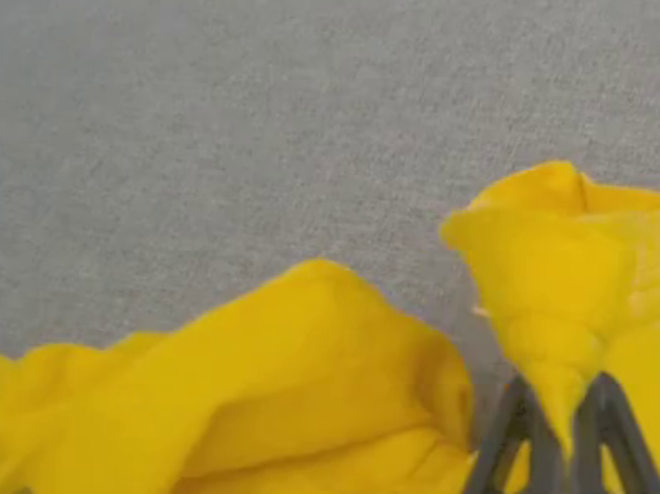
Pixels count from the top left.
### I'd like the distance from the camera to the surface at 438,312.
About 210 mm.

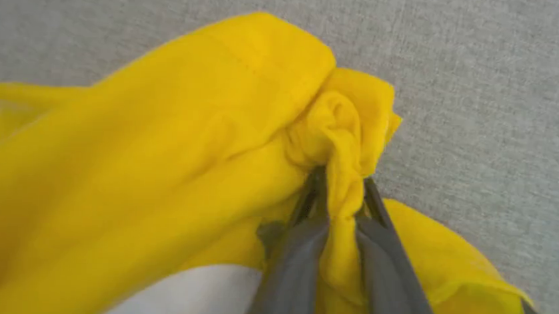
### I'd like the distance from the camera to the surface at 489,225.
About 103 mm.

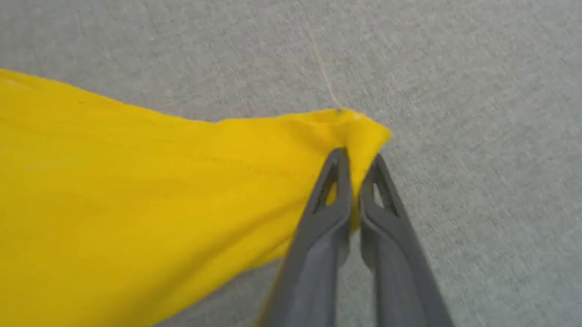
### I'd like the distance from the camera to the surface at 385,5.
About 161 mm.

